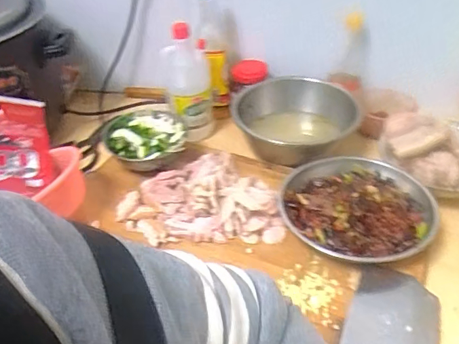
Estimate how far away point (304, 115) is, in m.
0.78
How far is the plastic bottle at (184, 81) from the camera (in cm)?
83.3
